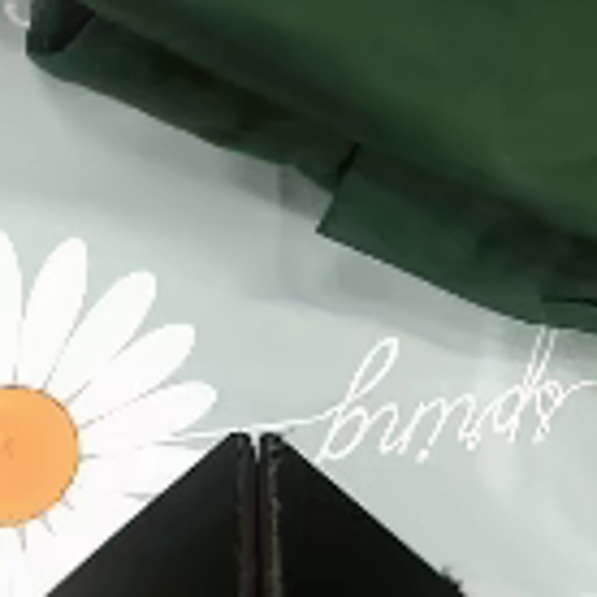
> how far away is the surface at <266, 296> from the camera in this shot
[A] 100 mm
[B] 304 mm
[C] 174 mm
B
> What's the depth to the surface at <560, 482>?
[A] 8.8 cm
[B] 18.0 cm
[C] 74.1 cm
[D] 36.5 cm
D
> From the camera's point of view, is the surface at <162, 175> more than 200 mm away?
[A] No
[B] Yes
B
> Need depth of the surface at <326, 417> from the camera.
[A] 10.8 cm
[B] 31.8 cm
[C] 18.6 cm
B
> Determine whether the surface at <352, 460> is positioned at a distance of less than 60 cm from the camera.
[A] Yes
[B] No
A
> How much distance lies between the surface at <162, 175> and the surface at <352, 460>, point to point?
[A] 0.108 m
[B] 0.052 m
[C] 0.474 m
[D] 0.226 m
A
